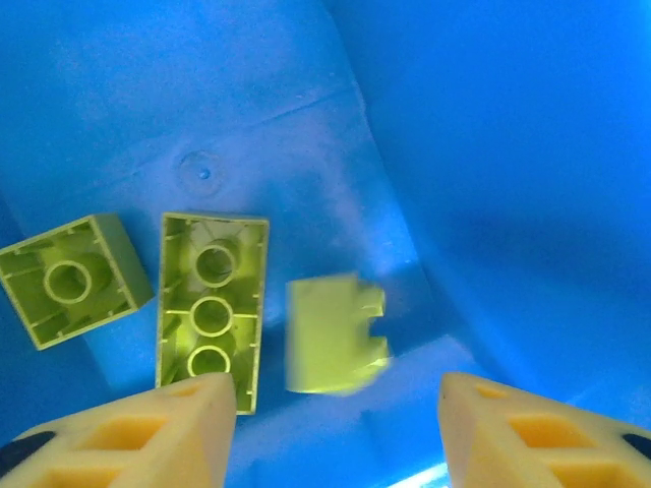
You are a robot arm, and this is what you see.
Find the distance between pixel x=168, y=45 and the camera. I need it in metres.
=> 0.134 m
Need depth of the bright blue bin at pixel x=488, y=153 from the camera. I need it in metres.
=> 0.080 m
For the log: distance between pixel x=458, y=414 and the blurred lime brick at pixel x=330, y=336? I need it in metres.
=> 0.050 m
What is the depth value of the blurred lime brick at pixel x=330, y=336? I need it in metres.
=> 0.121 m
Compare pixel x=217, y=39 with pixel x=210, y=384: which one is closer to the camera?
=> Pixel x=210, y=384
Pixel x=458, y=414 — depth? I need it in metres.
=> 0.079 m
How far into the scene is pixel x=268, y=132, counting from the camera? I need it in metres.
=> 0.140 m
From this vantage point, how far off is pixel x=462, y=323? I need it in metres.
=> 0.133 m
